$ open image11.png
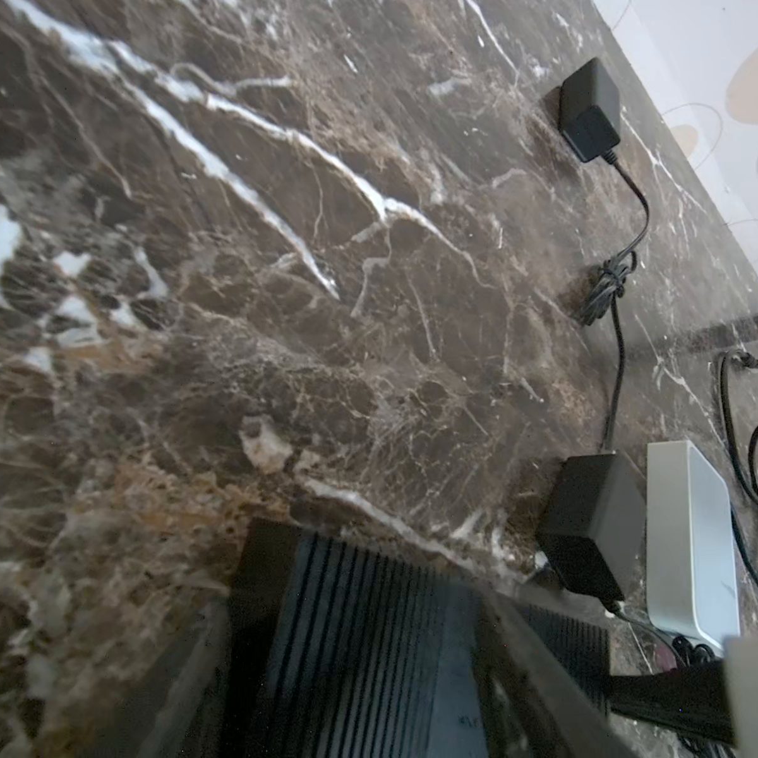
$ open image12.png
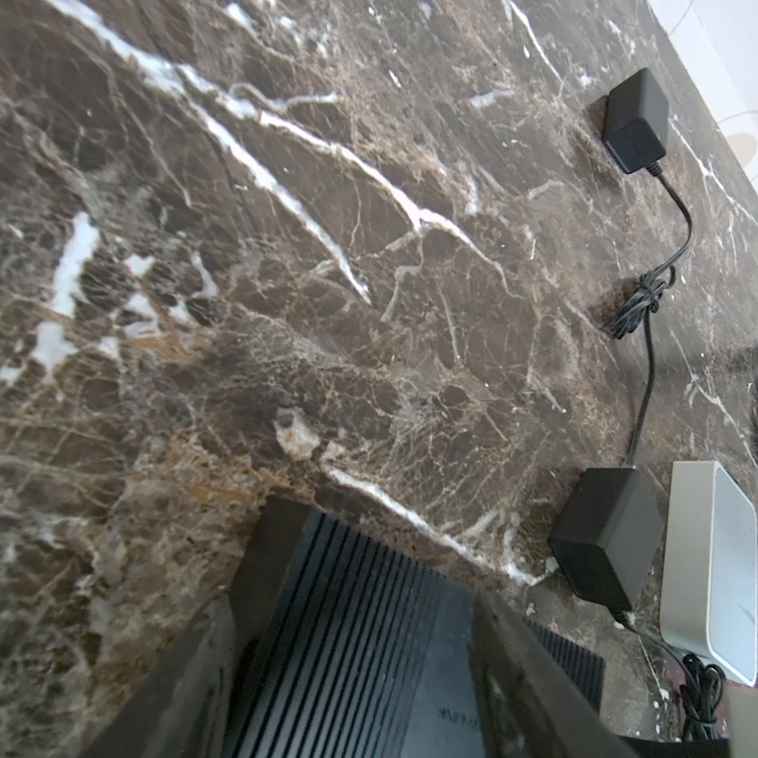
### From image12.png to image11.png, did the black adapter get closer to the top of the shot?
No.

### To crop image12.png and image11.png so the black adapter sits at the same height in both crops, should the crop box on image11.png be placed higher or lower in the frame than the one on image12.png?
Lower.

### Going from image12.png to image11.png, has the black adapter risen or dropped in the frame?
Dropped.

